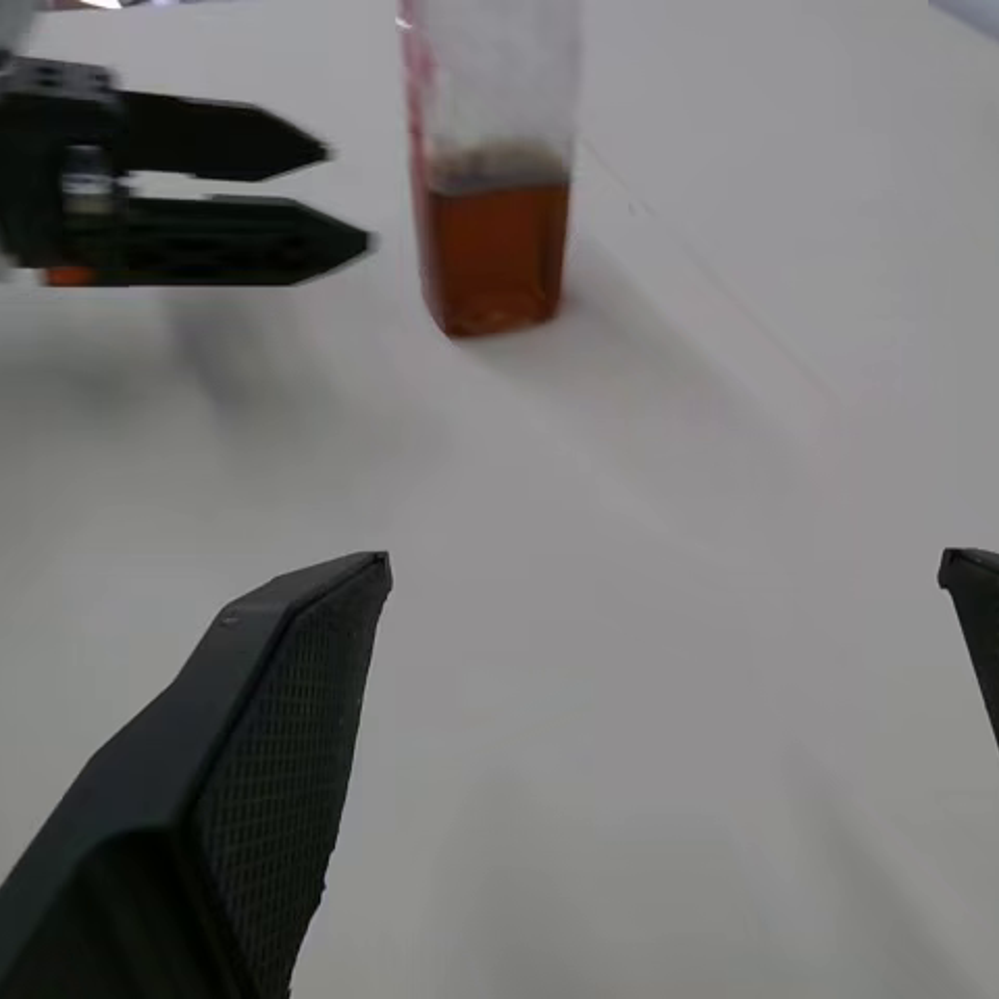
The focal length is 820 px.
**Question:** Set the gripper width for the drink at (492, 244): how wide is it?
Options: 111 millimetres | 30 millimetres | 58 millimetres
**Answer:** 58 millimetres

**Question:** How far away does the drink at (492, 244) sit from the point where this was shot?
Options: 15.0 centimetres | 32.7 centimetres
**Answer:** 32.7 centimetres

